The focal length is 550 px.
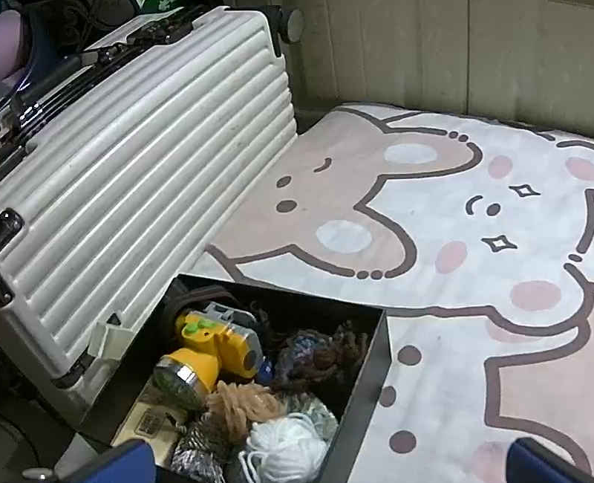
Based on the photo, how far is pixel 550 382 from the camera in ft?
1.359

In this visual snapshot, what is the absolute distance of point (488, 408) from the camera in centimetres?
40.9

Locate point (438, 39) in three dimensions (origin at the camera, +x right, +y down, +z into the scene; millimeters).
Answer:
(186, -278, 697)

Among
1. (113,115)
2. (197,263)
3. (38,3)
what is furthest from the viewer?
(38,3)

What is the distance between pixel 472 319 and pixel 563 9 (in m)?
0.411

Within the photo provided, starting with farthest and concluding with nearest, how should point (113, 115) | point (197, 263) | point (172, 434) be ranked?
1. point (197, 263)
2. point (113, 115)
3. point (172, 434)

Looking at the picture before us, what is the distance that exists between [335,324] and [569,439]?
21.2cm

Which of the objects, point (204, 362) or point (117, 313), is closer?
point (204, 362)

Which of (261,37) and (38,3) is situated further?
(38,3)

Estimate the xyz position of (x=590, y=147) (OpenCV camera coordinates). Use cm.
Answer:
(37.8, -13.2, 64.2)

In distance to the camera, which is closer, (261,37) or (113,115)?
(113,115)

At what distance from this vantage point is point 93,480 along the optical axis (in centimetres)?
9.5

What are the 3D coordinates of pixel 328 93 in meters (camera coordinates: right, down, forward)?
(0.047, -0.231, 0.837)

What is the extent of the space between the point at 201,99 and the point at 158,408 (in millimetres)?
328

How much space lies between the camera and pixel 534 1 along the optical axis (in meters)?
0.595

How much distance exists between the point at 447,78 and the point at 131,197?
1.510 ft

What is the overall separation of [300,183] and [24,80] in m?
0.432

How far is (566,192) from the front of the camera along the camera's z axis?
23.17 inches

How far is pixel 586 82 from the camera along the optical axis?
628 mm

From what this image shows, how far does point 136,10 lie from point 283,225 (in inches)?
16.37

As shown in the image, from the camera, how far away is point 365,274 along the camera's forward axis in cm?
54.4

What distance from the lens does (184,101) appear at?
56.1 cm

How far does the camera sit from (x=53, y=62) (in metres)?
0.762
